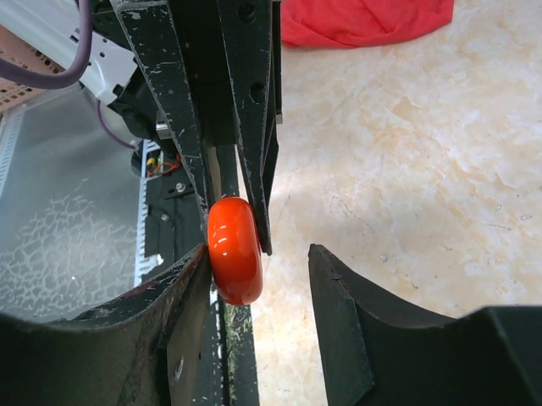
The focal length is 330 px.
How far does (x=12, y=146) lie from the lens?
72.0 cm

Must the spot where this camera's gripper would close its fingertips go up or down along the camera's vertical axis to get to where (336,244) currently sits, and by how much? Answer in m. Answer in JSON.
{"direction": "down", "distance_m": 0.026}

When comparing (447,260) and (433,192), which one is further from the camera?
(433,192)

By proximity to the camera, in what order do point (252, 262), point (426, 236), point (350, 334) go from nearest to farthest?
1. point (350, 334)
2. point (252, 262)
3. point (426, 236)

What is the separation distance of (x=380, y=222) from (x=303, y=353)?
6.72 inches

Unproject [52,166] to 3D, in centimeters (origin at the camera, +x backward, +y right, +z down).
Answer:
(-63.9, -42.5, -7.7)

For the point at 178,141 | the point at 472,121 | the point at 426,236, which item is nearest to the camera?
the point at 178,141

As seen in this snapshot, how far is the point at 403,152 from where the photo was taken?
40.8cm

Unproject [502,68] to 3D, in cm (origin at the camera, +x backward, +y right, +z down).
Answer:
(-40.6, 28.7, -17.0)

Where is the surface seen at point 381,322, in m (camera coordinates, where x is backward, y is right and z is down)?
(-0.063, 0.021, 0.022)

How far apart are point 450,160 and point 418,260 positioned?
12.7 cm

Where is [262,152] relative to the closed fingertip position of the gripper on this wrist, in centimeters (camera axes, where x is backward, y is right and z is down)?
(-1.0, 0.0, -4.6)

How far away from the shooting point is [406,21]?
0.464m

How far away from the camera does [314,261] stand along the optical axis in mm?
132

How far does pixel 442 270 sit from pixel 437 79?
0.252m

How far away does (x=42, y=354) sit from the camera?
0.131 feet

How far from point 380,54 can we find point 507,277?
1.112 ft

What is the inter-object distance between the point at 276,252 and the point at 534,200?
283 mm

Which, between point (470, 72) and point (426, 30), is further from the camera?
point (426, 30)

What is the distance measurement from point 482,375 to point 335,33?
0.549 metres

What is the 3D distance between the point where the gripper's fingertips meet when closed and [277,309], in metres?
0.257

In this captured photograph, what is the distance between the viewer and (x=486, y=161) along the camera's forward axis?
370 mm

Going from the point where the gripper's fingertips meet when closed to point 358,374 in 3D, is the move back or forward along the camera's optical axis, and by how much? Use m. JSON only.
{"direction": "back", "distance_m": 0.077}

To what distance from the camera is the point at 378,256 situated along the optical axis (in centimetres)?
36.9

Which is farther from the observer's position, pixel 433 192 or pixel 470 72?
pixel 470 72

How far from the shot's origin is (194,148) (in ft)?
0.518

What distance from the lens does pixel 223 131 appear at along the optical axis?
0.666 feet
